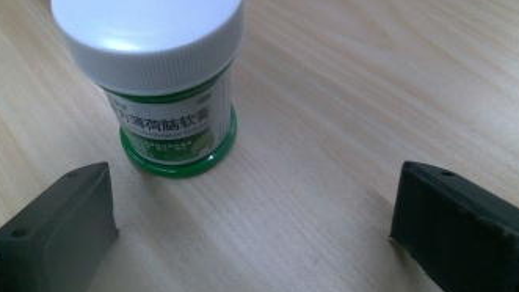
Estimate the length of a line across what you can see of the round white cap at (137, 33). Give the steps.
Actual span ≈ 3.5 cm
Edges: (63, 33), (240, 33)
Span in pixels = 240 − 63 = 177 px
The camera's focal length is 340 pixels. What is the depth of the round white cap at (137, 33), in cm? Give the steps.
Distance from the camera = focal length × actual span / span in pixels = 340 × 3.5 / 177 = 6.7 cm
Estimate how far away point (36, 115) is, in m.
0.12
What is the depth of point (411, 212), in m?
0.08
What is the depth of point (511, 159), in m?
0.11
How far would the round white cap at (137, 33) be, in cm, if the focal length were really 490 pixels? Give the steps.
Distance from the camera = focal length × actual span / span in pixels = 490 × 3.5 / 177 = 9.7 cm
